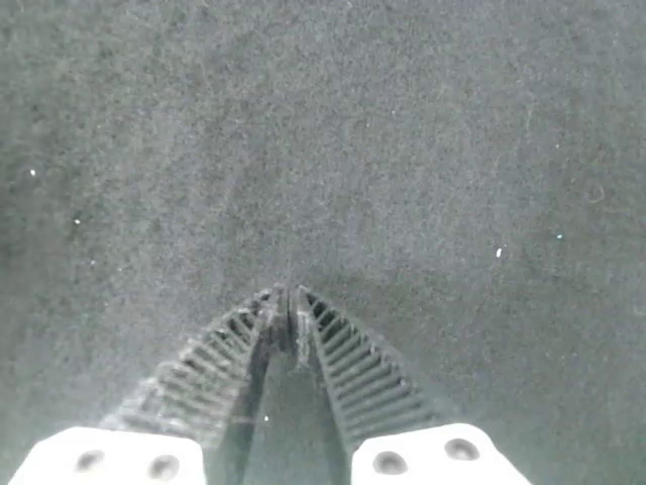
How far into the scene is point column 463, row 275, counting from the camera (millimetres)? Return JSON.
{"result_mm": 154}
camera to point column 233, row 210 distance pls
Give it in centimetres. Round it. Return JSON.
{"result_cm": 15}
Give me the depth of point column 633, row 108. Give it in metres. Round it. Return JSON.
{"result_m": 0.16}
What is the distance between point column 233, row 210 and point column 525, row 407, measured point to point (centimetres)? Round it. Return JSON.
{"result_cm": 12}
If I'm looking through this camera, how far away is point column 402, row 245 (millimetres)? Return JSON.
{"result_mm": 153}
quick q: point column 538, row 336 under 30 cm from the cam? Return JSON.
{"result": true}
